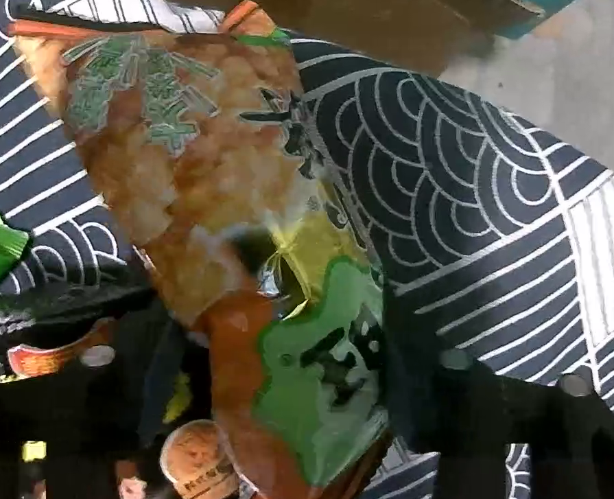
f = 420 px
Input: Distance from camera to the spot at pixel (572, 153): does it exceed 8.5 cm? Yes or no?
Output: yes
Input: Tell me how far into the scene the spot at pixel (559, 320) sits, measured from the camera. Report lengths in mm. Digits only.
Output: 150
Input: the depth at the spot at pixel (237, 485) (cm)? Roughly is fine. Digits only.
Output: 13
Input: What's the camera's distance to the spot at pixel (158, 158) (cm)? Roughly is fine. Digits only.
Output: 8
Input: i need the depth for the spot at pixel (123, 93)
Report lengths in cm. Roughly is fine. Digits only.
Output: 8
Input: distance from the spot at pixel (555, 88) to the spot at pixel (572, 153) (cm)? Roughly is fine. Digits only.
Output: 55
